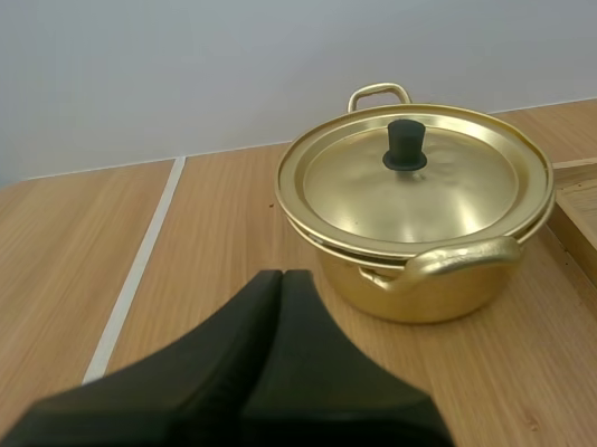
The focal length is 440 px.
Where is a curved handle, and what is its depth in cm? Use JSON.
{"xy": [500, 250], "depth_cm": 18.4}
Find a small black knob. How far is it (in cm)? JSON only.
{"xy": [406, 133], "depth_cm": 25.8}
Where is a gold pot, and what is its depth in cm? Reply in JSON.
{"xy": [418, 200], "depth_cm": 24.6}
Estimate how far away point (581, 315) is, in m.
0.255
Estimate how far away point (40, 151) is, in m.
0.475
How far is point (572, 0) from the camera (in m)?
0.427
